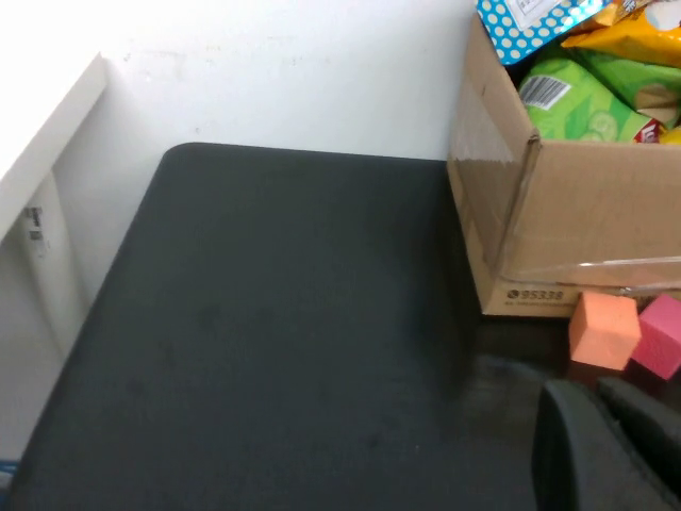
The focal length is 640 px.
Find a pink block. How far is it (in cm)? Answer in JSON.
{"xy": [658, 351], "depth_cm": 44.1}
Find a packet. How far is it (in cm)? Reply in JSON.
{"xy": [570, 106], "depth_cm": 45.0}
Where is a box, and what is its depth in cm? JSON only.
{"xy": [564, 217], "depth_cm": 41.2}
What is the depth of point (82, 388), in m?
0.409
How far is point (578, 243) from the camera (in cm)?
42.6
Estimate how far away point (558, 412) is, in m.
0.100
